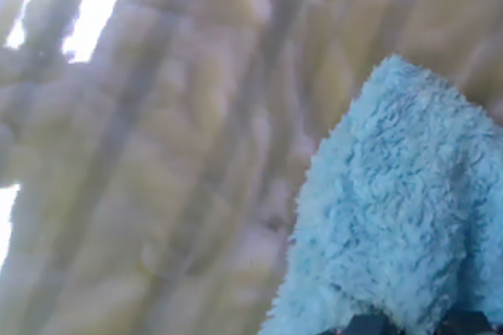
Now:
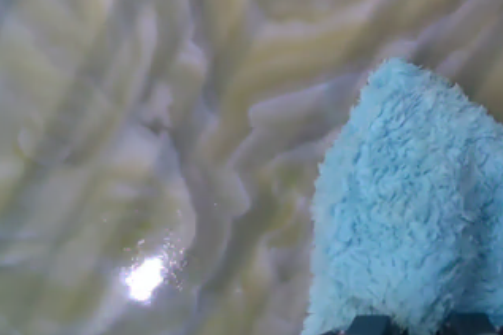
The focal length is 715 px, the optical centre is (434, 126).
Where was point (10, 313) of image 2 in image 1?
out of view
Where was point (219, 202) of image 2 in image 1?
hidden
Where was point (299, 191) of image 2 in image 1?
hidden
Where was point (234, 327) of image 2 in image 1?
out of view
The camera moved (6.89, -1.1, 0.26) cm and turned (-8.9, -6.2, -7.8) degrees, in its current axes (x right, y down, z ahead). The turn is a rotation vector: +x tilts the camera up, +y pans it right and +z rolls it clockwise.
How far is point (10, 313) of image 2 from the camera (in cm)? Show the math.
Match in image 1: out of view, so can't triangulate
Depth ≈ 28.6 cm
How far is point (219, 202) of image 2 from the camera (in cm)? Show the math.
Match in image 1: hidden, so can't triangulate
Depth ≈ 27.8 cm
